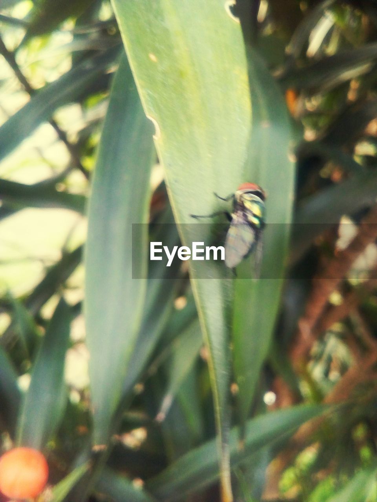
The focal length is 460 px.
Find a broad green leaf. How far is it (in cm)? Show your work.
Location: (118, 248)
Endpoints: (102, 441), (123, 55)
Span in pixels = √((123 - 102)² + (441 - 55)²) = 387 px
Physical span ≈ 5.3 cm
Distance from the camera = focal length · physical span / span in pixels = 460 · 5.3 / 387 = 6.3 cm
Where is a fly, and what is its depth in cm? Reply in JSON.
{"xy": [244, 225], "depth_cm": 5.0}
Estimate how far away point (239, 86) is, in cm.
4.2
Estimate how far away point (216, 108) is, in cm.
4.2
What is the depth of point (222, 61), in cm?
4.2
